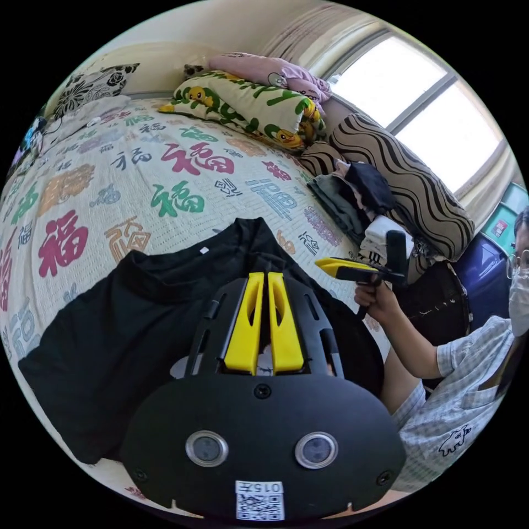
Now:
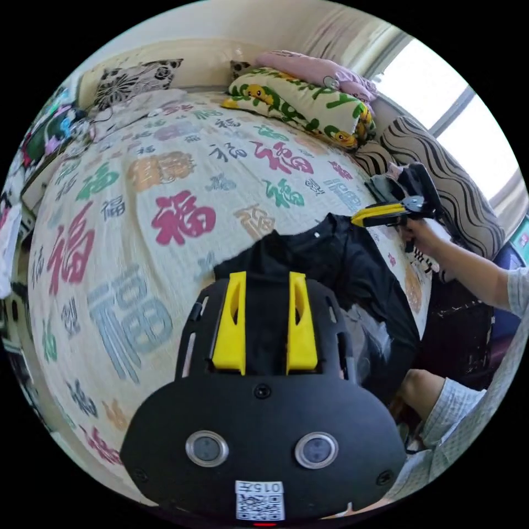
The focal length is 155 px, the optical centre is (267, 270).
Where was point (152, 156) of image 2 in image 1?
[65, 172]
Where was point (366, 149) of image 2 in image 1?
[313, 150]
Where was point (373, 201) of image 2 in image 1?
[316, 204]
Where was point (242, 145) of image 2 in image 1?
[153, 148]
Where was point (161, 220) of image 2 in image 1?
[45, 248]
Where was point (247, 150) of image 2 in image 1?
[155, 154]
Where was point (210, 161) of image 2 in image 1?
[108, 172]
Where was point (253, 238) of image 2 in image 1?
[117, 262]
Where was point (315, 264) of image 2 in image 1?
[200, 292]
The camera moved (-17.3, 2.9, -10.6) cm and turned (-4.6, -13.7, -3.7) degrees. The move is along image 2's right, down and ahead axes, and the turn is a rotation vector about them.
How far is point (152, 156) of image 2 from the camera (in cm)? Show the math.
In image 1: (65, 172)
Lens distortion: too large to triangulate
Depth ≈ 35.4 cm
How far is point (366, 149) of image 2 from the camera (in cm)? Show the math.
In image 1: (313, 150)
Lens distortion: too large to triangulate
Depth ≈ 80.0 cm
